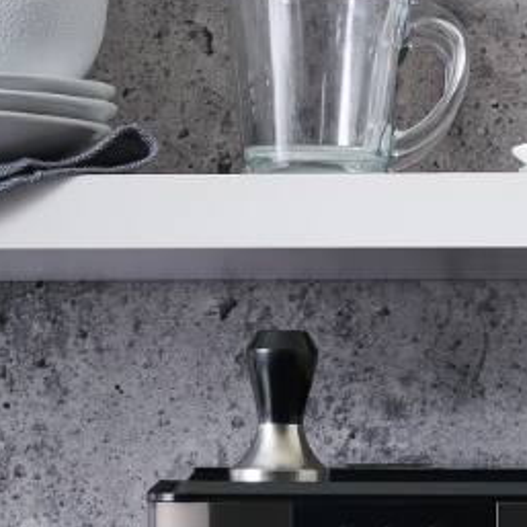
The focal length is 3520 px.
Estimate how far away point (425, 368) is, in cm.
194.4
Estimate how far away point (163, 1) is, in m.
1.930
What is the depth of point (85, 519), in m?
1.952
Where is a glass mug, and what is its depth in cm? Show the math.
Location: (335, 70)
Edges: (232, 44), (460, 101)
Span in the image = sqrt((460 - 232)^2 + (101 - 44)^2) = 235 px
Actual span: about 11.9 cm
Distance from the camera = focal length * actual span / span in the image = 3520 * 11.9 / 235 = 178.2 cm
